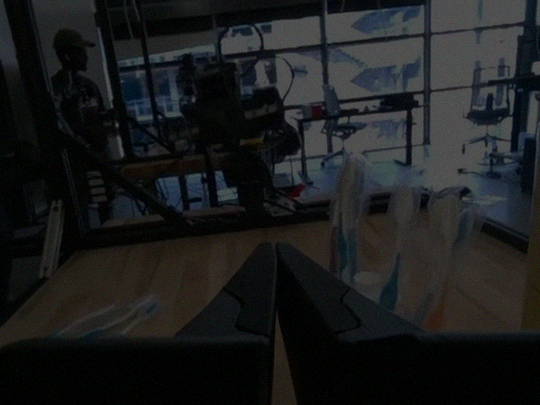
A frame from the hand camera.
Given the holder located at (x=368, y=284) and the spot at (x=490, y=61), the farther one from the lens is the spot at (x=490, y=61).
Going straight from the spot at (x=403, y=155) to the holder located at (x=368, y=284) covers 15 ft.
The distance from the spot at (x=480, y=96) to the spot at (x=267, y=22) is 9 ft.
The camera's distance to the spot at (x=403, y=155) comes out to 15 ft.
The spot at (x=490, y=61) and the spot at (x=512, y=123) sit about 3 ft from each other.
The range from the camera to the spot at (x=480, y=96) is 14 ft.
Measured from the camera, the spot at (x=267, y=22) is 13 ft away.
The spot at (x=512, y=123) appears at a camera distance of 13 ft.
